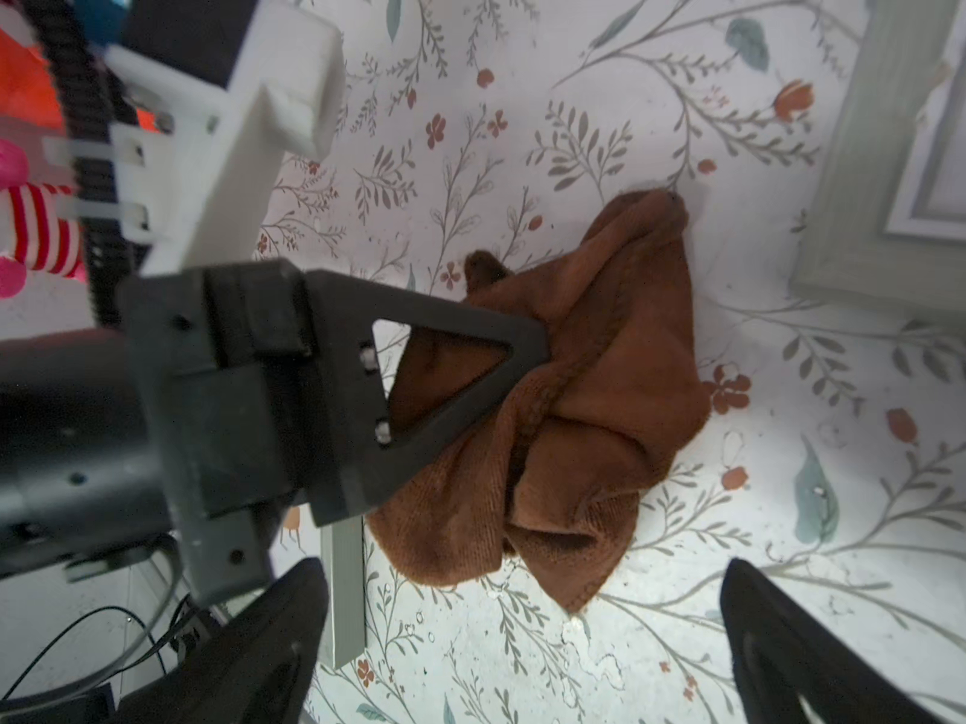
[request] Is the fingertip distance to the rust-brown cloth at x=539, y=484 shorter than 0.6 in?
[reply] no
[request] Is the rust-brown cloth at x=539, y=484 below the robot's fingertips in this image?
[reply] no
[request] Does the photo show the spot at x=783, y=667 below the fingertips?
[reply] yes
